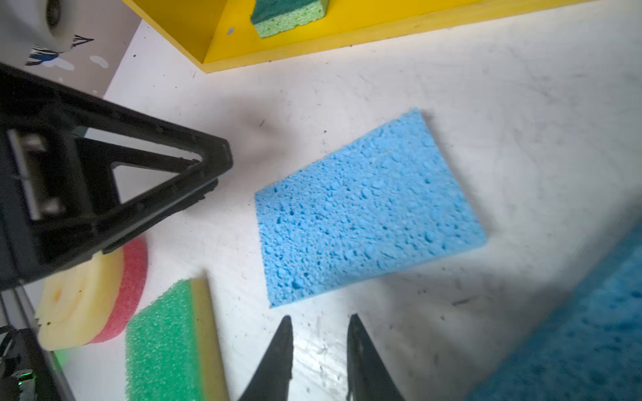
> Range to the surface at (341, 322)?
Estimated at 12.9 centimetres.
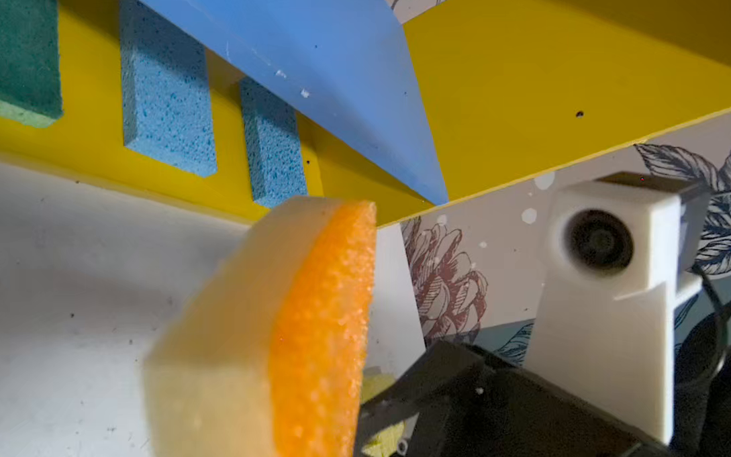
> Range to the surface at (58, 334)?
Estimated at 21.0 centimetres.
